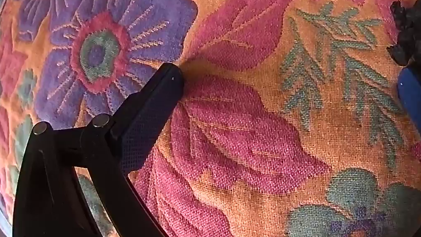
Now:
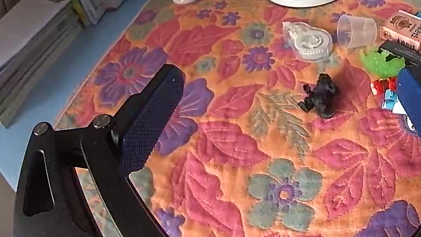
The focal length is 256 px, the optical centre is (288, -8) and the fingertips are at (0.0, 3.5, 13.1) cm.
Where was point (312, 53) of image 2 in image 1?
out of view
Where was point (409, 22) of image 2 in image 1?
out of view
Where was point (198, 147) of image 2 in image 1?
[172, 142]
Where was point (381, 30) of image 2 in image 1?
out of view
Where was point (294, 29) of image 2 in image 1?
out of view
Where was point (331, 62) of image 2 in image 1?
out of view
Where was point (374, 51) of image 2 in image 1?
out of view
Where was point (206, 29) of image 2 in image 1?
out of view
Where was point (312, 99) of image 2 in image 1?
[416, 39]
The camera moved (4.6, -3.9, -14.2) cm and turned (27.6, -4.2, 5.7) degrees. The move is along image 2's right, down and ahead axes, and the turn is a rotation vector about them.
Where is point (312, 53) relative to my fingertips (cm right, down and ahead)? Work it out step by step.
Same point in image 1: out of view, so can't triangulate
Depth ≈ 28.0 cm
Right of the camera = (x - centre x) · depth / focal length = (312 - 288) · 28.0 / 256 = 2.6 cm
Down from the camera = (y - centre y) · depth / focal length = (53 - (-8)) · 28.0 / 256 = 6.7 cm
From the fingertips = (right, down, depth) - fingertips = (2.6, 6.7, 28.0) - (0.0, 3.5, 13.1) = (2.6, 3.2, 14.9) cm
Is that point where the fingertips would close? no
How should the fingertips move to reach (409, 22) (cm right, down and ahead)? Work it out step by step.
Same point in image 1: out of view, so can't triangulate
Depth ≈ 28.8 cm
Right of the camera ≈ 14.9 cm
Down from the camera ≈ 3.6 cm
From the fingertips = (right, down, depth) - fingertips = (14.9, 3.6, 28.8) - (0.0, 3.5, 13.1) = (14.9, 0.1, 15.7) cm
Is that point where the fingertips would close? no
